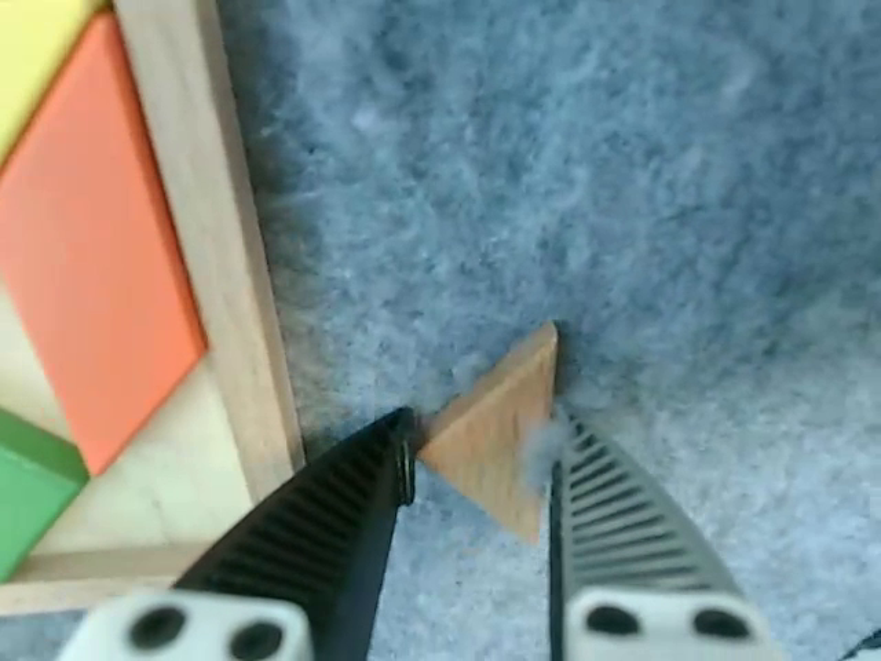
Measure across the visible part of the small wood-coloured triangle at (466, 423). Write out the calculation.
True size ≈ 2.1 cm
Endpoints: (424, 419), (535, 431)
Apparent size = √((535 − 424)² + (431 − 419)²) = 112 px
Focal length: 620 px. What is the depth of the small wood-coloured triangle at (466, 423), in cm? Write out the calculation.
Depth = focal length × true size / apparent size = 620 × 2.1 / 112 = 11.6 cm
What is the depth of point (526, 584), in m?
0.145
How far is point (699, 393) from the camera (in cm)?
11.7
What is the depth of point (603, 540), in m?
0.087
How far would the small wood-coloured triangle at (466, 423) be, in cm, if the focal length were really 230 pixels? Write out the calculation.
Depth = focal length × true size / apparent size = 230 × 2.1 / 112 = 4.3 cm
